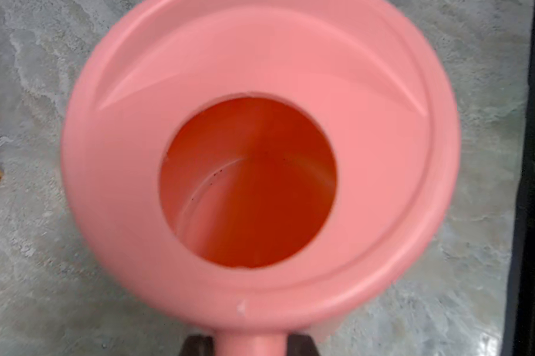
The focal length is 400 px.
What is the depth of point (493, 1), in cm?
30.9
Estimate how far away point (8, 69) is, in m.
0.323
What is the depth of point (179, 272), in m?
0.081
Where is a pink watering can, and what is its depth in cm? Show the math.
Location: (327, 155)
Opposite edges: (94, 50), (366, 300)
Apparent span = √((366 − 94)² + (300 − 50)²) = 369 px
Physical span ≈ 8.6 cm
Distance from the camera = focal length × physical span ÷ apparent span = 400 × 8.6 ÷ 369 = 9.3 cm
